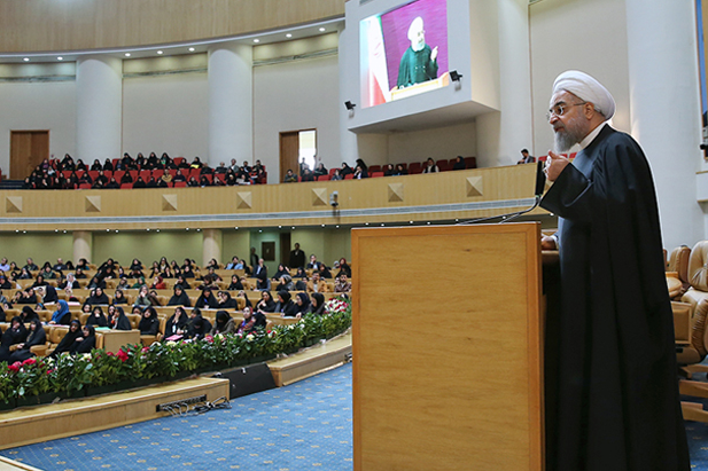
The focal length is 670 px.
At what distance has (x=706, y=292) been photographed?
443 centimetres

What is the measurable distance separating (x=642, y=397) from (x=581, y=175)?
2.65ft

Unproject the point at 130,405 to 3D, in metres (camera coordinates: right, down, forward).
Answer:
(-1.62, 1.23, 4.73)

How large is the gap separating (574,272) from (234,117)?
68.3 feet

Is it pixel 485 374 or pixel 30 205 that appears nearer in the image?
pixel 485 374

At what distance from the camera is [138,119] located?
23546 millimetres

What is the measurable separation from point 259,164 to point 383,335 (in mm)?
18977

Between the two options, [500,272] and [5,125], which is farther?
[5,125]

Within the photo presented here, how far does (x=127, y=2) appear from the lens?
22033 millimetres

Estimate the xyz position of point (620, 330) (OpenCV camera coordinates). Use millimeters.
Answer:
(944, 338, 2493)

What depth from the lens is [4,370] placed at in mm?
4531

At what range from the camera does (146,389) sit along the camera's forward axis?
207 inches

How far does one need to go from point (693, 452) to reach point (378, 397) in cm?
172

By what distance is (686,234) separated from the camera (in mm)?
13444

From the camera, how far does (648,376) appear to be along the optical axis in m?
2.48

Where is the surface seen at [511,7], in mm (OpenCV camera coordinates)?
(4108, -6023, 17885)

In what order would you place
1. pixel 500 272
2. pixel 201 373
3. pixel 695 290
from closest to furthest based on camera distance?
pixel 500 272, pixel 695 290, pixel 201 373

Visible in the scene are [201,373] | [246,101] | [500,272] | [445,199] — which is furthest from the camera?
[246,101]

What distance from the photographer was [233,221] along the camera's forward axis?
19989 millimetres

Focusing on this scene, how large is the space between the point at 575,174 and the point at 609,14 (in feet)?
52.2

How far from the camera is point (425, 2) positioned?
56.6 feet

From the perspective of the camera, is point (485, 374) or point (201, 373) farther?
point (201, 373)

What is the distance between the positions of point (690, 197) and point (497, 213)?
3995 mm
